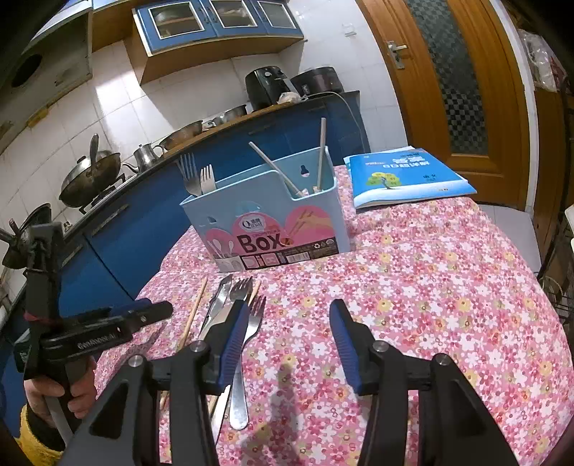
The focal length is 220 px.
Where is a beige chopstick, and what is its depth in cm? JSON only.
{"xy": [204, 282], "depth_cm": 29.2}
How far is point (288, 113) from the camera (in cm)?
84.6
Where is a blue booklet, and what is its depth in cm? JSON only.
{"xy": [391, 177], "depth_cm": 32.9}
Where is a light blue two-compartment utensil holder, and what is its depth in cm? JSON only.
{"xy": [258, 190], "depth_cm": 21.4}
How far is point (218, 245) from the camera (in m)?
0.271
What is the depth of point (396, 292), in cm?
16.9
